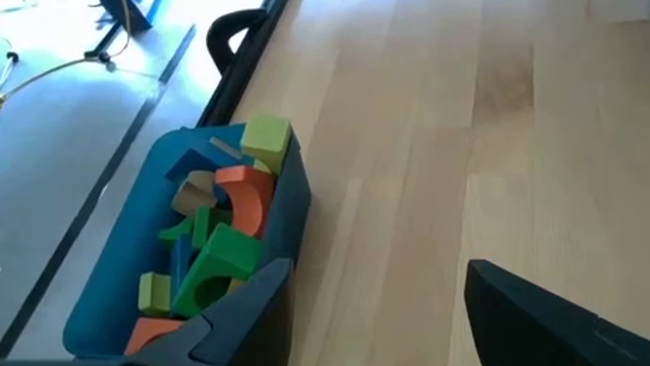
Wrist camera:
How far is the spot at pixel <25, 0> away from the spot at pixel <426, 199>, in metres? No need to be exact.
Around 4.20 m.

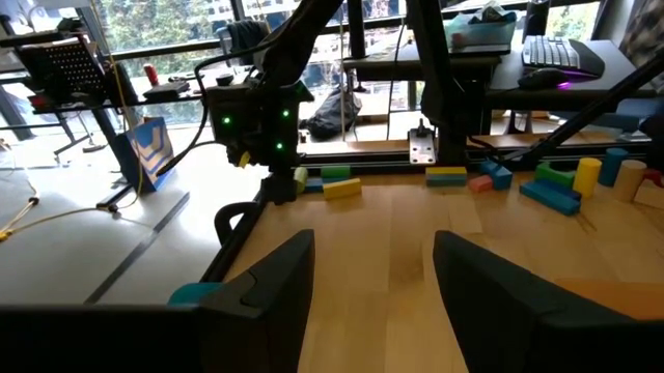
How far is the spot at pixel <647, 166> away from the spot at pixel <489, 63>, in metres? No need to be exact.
Around 0.41 m.

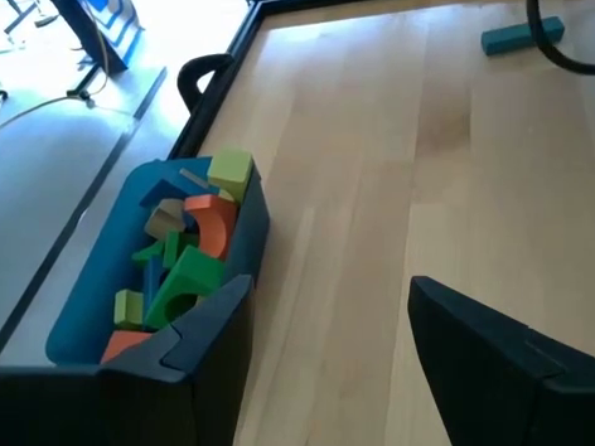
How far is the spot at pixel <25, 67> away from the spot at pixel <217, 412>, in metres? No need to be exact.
Around 3.88 m.

